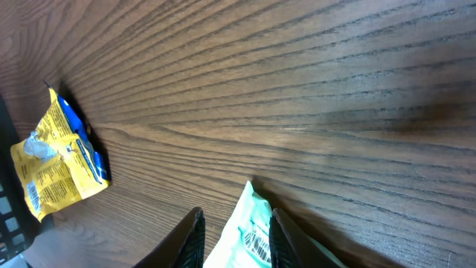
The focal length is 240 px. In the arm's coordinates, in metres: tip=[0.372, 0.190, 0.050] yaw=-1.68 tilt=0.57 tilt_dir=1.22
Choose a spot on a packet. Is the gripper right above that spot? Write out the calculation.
Packet: at (60, 168)
Spot straight below the gripper: (289, 167)
Offset right in the image ≈ -0.292 m
Offset up in the image ≈ -0.073 m
Image right, in the arm's axes = (cos(yaw), sin(yaw)) = (cos(-1.68), sin(-1.68)) = (-0.109, -0.994)
Image up, in the arm's axes = (-sin(yaw), cos(yaw)) = (0.994, -0.109)
Move = offset right × image right + offset up × image up = -0.292 × (-0.109, -0.994) + (-0.073) × (0.994, -0.109) = (-0.041, 0.298) m
New position = tip + move = (0.372, 0.190) + (-0.041, 0.298) = (0.331, 0.488) m
Length of the move = √((-0.041)² + 0.298²) = 0.301 m
Lined up (within 0.02 m)? 0.301 ≥ 0.02, so no
